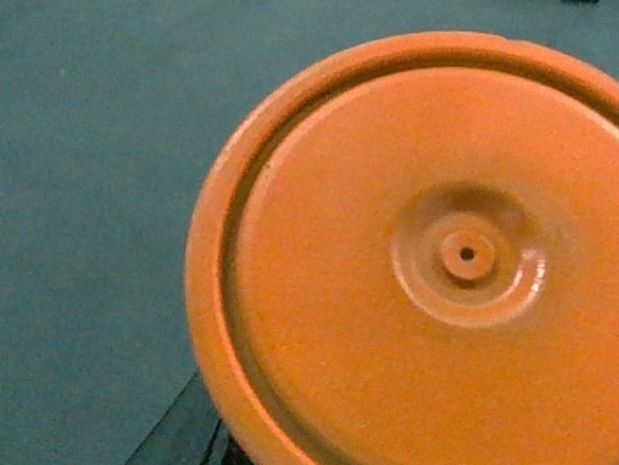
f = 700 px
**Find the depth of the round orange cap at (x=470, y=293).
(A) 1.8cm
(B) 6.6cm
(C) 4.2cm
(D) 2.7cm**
(B) 6.6cm

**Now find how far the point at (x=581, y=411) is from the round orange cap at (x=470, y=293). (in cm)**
1.4cm

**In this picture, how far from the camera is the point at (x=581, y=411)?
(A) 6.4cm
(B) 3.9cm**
(A) 6.4cm

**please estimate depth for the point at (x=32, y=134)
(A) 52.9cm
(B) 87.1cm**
(A) 52.9cm

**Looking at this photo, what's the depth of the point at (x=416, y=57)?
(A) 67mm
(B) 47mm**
(A) 67mm

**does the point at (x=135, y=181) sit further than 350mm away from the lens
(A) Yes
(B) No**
(A) Yes

